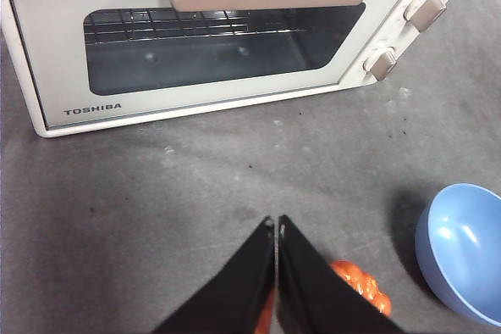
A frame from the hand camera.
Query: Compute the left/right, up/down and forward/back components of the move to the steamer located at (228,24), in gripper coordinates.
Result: 5.6cm to the left, 3.7cm up, 34.3cm forward
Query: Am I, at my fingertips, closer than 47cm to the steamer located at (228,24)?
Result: yes
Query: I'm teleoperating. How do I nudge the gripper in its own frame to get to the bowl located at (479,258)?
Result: 21.6cm to the right, 19.8cm down, 23.7cm forward
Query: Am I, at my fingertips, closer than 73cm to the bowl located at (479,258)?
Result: yes
